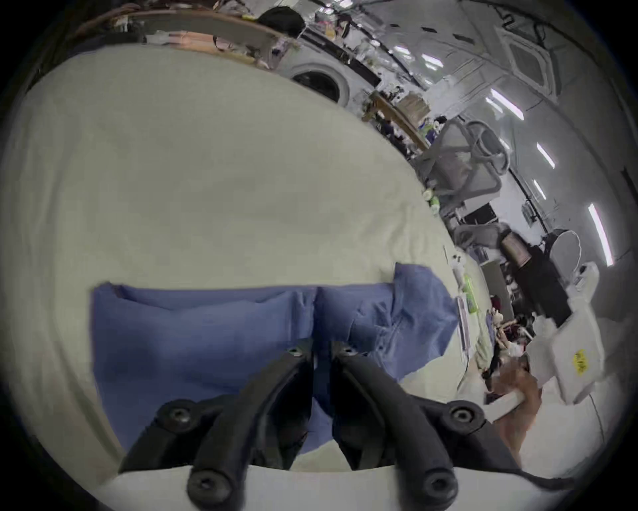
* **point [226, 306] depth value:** 4.8 in.
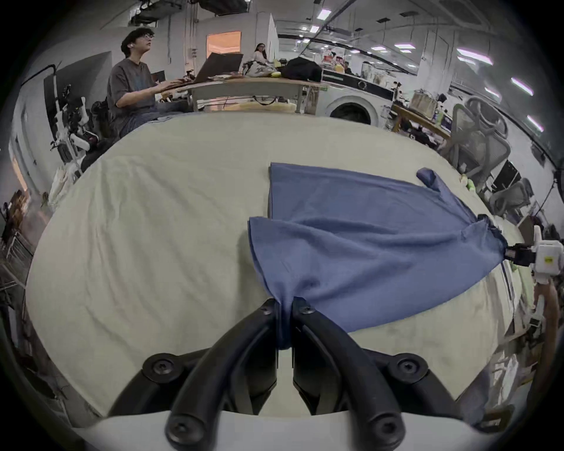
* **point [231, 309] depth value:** 6.5 in.
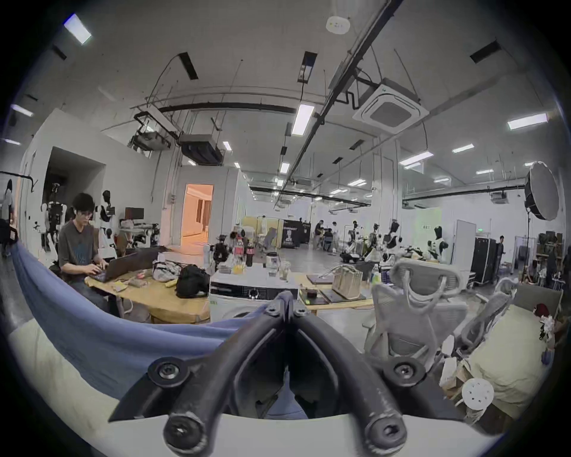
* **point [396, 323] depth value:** 24.8 in.
